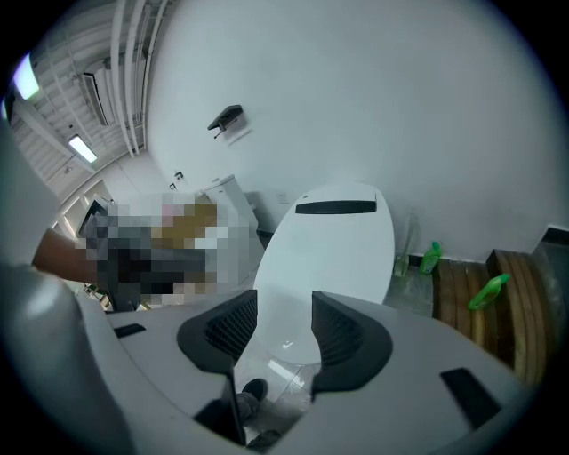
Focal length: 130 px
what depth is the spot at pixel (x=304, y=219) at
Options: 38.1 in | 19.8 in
19.8 in
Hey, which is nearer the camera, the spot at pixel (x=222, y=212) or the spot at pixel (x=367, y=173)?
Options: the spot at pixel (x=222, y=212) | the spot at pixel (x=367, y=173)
the spot at pixel (x=367, y=173)
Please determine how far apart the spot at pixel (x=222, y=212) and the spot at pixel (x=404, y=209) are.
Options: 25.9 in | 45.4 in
45.4 in
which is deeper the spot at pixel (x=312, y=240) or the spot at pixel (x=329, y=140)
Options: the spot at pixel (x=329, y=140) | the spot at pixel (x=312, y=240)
the spot at pixel (x=329, y=140)
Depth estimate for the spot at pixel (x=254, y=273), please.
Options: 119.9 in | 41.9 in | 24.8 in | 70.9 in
41.9 in
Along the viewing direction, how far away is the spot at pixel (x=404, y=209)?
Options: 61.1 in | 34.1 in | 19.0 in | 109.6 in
19.0 in
